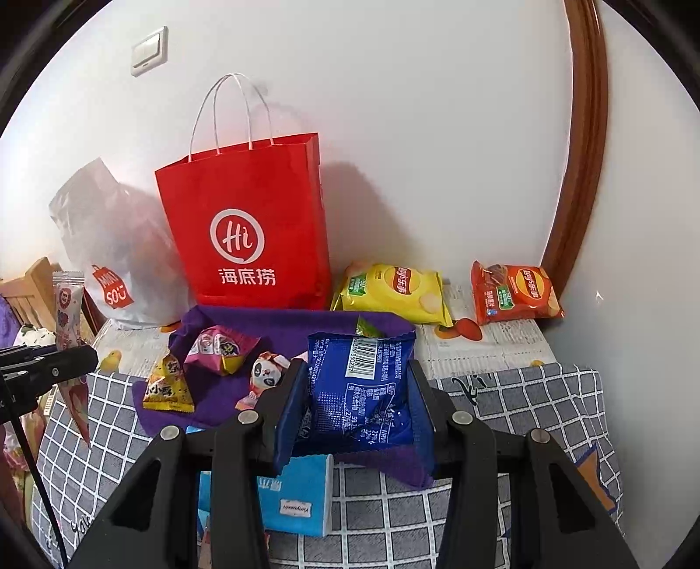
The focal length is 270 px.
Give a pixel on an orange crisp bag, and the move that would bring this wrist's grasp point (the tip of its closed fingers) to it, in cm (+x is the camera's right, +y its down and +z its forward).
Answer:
[514,291], offset (28.3, -4.8, 29.5)

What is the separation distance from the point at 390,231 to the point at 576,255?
395mm

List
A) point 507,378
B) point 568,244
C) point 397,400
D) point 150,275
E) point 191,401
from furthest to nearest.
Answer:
point 568,244 → point 150,275 → point 507,378 → point 191,401 → point 397,400

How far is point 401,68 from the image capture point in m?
0.292

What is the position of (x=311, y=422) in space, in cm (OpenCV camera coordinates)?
(-1.8, 4.9, 9.8)

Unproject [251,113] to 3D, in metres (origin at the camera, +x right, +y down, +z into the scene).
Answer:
(-0.164, -0.290, 0.329)

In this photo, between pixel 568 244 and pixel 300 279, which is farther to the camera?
pixel 568 244

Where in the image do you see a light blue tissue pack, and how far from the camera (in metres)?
[302,499], 0.175 metres

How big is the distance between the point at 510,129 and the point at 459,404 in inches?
17.44

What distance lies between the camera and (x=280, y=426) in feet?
0.244

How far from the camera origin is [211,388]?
314 mm

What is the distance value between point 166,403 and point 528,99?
71.9 centimetres

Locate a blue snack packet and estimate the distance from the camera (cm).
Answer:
[361, 390], 10.2 cm

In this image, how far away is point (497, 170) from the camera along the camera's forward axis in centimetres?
38.6

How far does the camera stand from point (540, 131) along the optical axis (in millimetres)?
330

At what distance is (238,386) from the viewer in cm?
32.2

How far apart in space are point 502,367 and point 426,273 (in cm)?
20.4

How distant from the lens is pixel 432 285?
1.441ft

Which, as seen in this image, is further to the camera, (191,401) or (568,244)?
(568,244)

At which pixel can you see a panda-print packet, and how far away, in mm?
[267,372], 272 mm

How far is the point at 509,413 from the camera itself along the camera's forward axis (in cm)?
28.4

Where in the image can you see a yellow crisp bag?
(394, 291)
